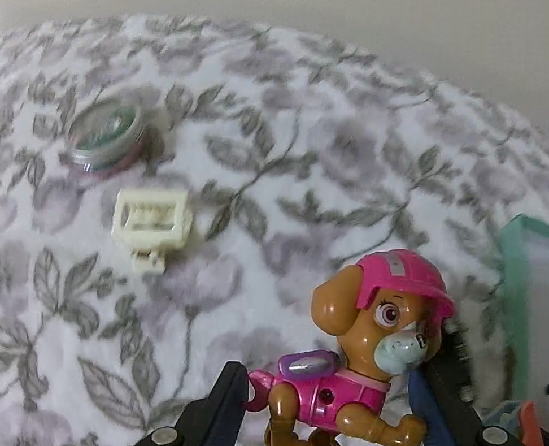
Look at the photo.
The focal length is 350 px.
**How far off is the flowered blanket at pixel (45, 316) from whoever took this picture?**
198 mm.

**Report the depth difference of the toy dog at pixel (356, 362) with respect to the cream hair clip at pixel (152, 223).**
-124 mm.

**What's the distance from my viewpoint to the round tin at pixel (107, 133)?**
245 mm.

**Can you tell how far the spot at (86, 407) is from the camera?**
171 mm.

